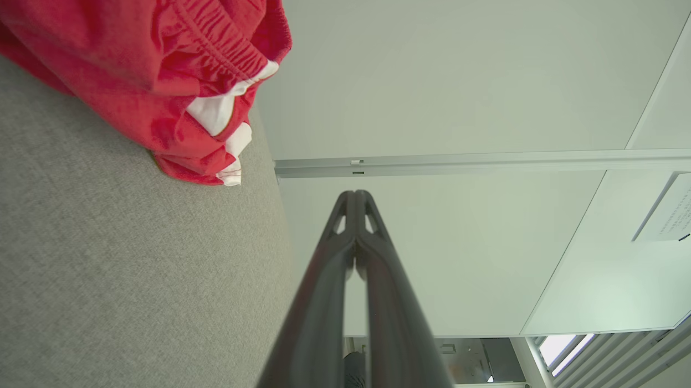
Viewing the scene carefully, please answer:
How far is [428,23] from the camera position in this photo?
0.506 meters

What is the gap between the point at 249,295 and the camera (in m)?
0.303

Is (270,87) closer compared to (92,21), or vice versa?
(92,21)

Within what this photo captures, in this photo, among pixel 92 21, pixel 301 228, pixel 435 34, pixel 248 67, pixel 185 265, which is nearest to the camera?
pixel 92 21

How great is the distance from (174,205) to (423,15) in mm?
540

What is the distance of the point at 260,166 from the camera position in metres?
0.345

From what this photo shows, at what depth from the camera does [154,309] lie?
17.2 cm

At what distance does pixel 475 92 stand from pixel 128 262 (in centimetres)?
64.0

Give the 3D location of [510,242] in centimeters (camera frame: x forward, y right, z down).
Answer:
(79.6, 48.8, 14.3)

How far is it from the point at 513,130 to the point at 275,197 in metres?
0.570

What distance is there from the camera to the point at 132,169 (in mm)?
158

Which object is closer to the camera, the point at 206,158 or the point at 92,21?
the point at 92,21

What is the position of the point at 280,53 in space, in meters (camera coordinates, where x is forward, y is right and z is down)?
(0.188, -0.045, -0.099)

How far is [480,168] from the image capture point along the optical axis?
26.28 inches

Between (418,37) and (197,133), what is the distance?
20.16 inches

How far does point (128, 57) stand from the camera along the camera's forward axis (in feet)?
0.280

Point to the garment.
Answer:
(157, 76)

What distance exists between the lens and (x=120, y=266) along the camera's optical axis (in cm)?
14.9
